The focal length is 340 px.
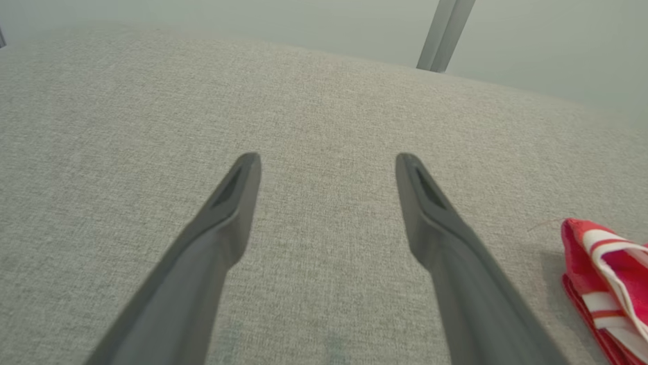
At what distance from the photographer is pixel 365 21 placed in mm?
650

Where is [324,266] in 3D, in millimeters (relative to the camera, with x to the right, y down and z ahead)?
(1, 44, 187)

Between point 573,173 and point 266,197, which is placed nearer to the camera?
point 266,197

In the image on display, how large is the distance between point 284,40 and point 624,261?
2.176 ft

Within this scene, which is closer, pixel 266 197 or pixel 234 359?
pixel 234 359

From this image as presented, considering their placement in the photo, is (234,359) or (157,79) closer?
(234,359)

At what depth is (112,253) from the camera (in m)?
0.175

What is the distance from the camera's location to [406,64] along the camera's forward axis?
2.320 ft

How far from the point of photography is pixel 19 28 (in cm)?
71.6

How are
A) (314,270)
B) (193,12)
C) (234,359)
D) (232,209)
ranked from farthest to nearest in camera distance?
(193,12), (314,270), (234,359), (232,209)

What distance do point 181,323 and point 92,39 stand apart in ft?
1.311

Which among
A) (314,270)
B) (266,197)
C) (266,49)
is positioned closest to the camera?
(314,270)

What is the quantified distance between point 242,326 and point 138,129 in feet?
0.531

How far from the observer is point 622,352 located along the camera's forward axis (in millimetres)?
171

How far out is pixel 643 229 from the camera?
9.61 inches

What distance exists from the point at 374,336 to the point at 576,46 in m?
0.786

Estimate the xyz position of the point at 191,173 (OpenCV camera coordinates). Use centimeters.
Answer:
(-8.4, -0.6, 21.6)

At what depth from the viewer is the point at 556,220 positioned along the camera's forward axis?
235 millimetres

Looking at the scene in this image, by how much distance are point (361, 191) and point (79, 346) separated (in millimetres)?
166

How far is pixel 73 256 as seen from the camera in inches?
6.71

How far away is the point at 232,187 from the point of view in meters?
0.087

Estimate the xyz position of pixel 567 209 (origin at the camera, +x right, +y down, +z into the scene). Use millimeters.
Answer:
(176, 19, 245)

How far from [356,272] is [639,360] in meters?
0.138
